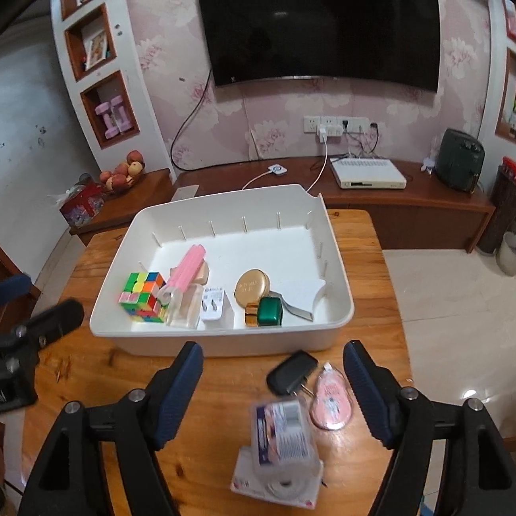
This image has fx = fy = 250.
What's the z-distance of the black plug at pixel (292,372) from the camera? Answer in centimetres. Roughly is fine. 25 cm
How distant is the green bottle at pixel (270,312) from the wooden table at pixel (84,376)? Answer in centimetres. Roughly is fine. 32 cm
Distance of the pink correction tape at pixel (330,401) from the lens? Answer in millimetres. 233 mm
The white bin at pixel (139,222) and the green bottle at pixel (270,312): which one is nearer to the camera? the green bottle
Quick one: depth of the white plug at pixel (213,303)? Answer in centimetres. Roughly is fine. 28 cm
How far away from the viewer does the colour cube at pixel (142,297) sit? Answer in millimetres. 293 mm
